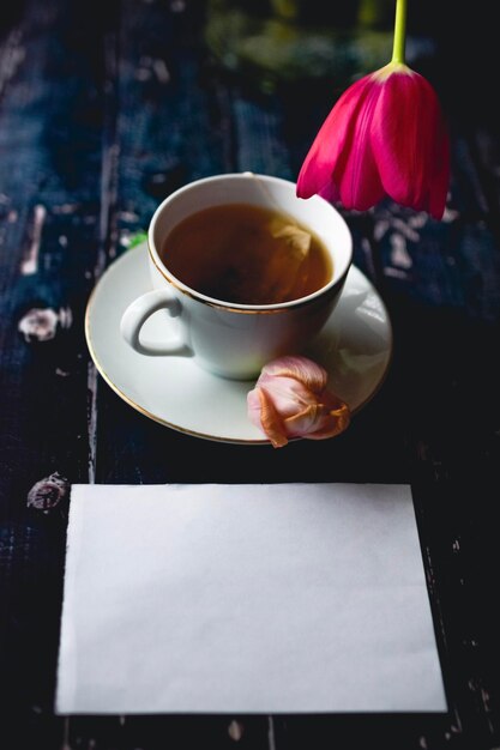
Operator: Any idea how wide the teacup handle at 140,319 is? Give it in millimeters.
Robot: 28 mm
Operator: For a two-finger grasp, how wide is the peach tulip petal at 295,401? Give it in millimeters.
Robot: 44 mm
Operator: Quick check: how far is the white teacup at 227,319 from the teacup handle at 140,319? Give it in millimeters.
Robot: 39 mm
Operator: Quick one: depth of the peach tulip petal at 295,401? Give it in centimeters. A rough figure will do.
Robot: 49 cm
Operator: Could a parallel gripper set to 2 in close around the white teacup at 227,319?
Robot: no
